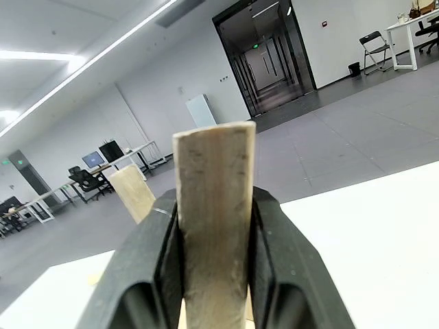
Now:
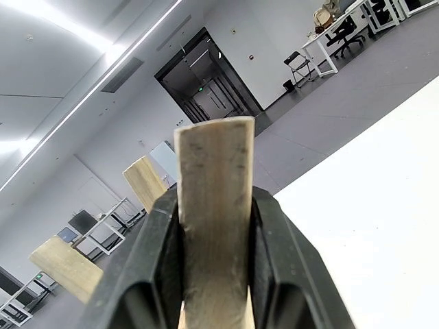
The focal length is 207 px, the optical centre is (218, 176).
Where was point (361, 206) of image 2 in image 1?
[407, 243]
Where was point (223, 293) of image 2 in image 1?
moved
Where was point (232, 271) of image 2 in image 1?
moved
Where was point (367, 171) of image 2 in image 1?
[426, 207]
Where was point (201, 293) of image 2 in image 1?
moved
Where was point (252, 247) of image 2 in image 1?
on the gripper
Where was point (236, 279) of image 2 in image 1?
moved
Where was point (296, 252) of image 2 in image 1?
on the gripper
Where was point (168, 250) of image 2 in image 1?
on the gripper
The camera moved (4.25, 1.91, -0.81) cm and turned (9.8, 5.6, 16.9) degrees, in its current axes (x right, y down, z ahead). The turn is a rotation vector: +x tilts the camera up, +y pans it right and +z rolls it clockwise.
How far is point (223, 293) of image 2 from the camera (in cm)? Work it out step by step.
In image 1: it moved, so can't triangulate
Depth ~ 6.9 cm
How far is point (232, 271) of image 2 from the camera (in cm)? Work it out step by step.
In image 1: it moved, so can't triangulate
Depth ~ 6.7 cm
